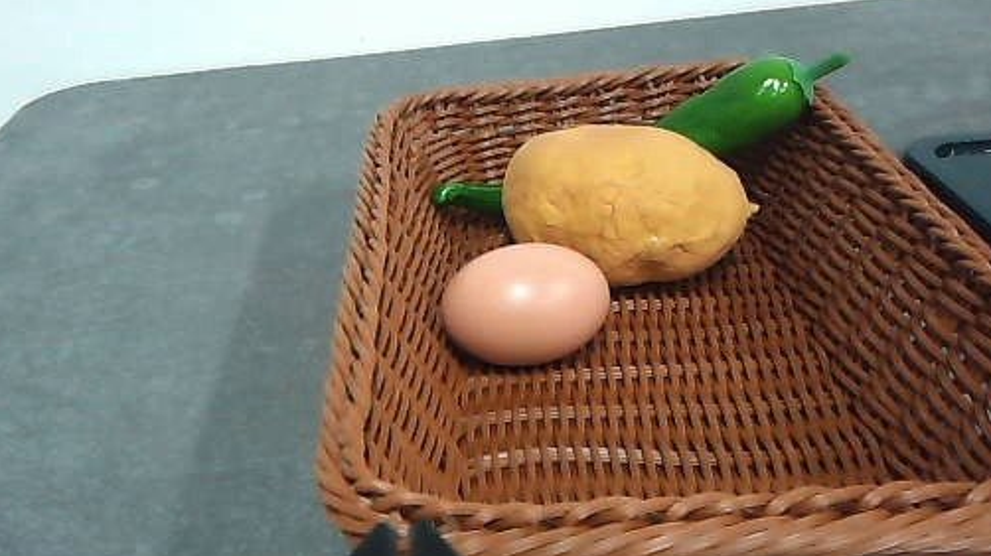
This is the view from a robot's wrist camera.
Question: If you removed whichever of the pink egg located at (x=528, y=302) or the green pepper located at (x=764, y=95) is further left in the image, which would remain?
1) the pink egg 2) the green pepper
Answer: 2)

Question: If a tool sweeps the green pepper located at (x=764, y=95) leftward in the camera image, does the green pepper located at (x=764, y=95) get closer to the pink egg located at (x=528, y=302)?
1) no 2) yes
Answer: 2)

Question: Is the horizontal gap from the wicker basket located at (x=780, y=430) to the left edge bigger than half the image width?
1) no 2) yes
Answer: 2)

